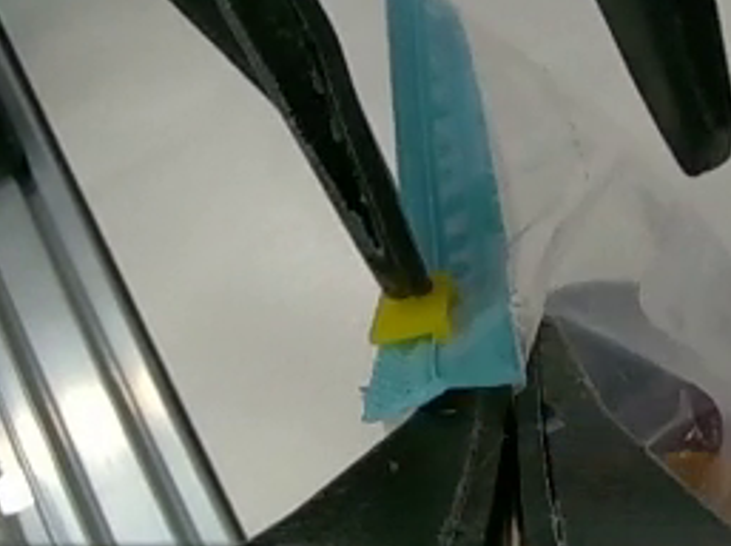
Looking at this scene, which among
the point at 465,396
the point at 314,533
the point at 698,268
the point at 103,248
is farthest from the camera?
the point at 103,248

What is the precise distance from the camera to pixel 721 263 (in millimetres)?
428

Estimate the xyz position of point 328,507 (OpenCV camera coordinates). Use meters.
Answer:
(-0.002, 0.018, 0.088)

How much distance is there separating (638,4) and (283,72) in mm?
38

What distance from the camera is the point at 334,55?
0.110 metres

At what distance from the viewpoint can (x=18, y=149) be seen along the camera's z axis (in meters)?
0.527

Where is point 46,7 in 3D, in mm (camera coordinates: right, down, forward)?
(-152, -130, 560)

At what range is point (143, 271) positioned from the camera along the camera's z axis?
0.494 metres

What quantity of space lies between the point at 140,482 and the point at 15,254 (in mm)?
121

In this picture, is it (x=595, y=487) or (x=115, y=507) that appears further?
(x=115, y=507)

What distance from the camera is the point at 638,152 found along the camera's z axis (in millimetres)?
456

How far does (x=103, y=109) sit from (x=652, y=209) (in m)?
0.256

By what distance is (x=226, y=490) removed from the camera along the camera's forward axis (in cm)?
45.1

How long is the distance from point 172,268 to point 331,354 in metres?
0.082

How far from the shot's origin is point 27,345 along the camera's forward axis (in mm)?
494

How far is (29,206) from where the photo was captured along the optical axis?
52.1 cm

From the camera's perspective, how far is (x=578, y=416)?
105mm

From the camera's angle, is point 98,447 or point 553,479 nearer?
point 553,479

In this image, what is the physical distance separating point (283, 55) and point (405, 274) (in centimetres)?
2.6

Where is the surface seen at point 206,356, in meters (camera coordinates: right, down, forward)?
(-0.063, 0.033, 0.473)

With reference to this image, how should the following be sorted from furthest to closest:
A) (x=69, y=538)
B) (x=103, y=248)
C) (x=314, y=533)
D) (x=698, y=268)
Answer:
(x=103, y=248), (x=69, y=538), (x=698, y=268), (x=314, y=533)

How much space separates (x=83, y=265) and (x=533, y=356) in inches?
15.77

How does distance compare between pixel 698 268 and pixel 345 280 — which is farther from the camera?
pixel 345 280
